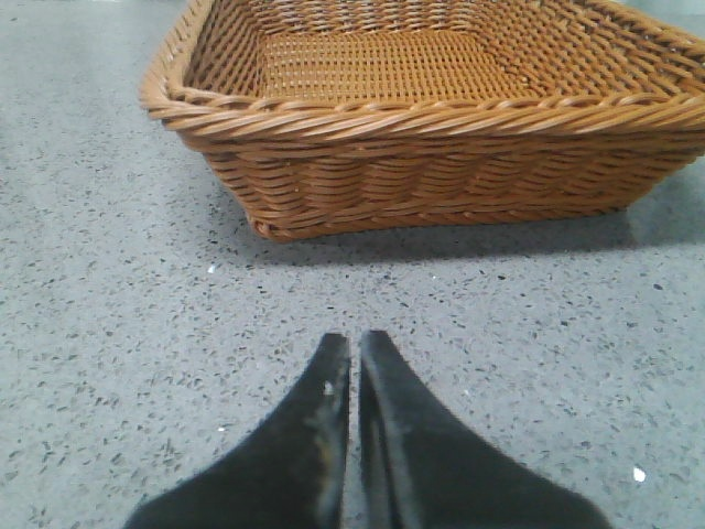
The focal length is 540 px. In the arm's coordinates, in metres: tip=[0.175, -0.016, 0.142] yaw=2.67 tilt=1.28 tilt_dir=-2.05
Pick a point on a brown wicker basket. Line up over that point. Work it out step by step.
Brown wicker basket: at (344, 115)
Spot straight below the gripper: (341, 489)
Gap right in the picture ≈ -0.003 m
Gap up in the picture ≈ 0.086 m
Picture right, in the arm's axes = (cos(yaw), sin(yaw)) = (cos(2.67), sin(2.67)) = (-0.891, 0.454)
Picture up, in the arm's axes = (-sin(yaw), cos(yaw)) = (-0.454, -0.891)
Move = gap right × picture right + gap up × picture up = -0.003 × (-0.891, 0.454) + 0.086 × (-0.454, -0.891) = (-0.036, -0.078) m
New position = tip + move = (0.175, -0.016) + (-0.036, -0.078) = (0.139, -0.094) m
Distance to move = √((-0.036)² + (-0.078)²) = 0.086 m
Lined up already (within 0.02 m)? 0.086 ≥ 0.02, so no
